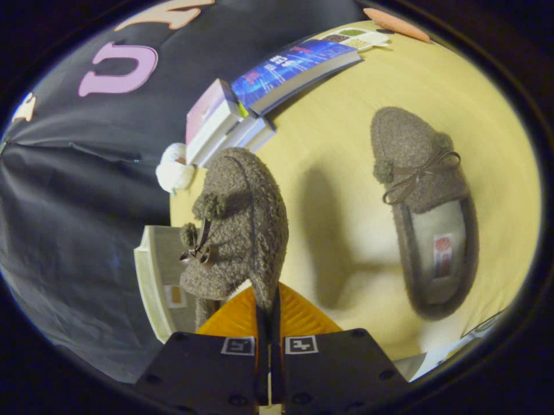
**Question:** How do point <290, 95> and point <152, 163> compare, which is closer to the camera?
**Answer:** The nearer one is point <290, 95>.

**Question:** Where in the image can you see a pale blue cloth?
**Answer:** I don't see any pale blue cloth in this image.

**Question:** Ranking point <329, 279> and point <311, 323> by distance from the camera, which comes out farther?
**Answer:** Point <329, 279> is further away.

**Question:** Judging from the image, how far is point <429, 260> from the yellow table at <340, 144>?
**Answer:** Roughly 216 mm.

